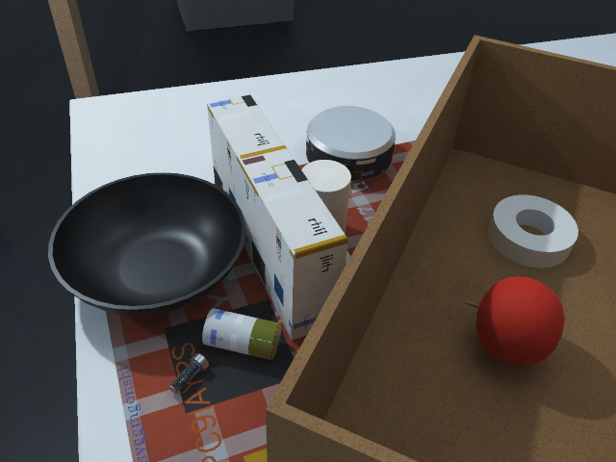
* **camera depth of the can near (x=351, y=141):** 54.4 cm
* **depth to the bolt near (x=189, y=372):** 39.3 cm
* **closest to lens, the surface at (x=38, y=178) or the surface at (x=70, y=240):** the surface at (x=70, y=240)
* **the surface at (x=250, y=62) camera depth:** 208.3 cm
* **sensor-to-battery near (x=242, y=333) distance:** 40.0 cm
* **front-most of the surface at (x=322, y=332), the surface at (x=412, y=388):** the surface at (x=322, y=332)
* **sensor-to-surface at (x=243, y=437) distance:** 37.2 cm
